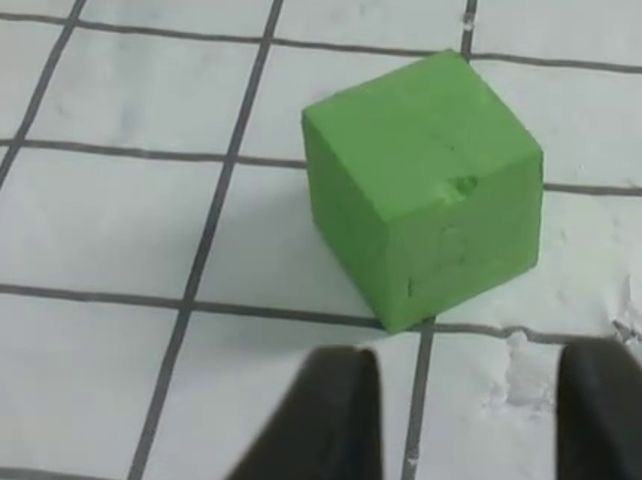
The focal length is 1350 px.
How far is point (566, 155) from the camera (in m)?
0.307
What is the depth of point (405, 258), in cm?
25.4
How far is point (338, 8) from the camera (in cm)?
34.5
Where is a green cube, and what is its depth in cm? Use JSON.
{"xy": [423, 190], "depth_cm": 25.0}
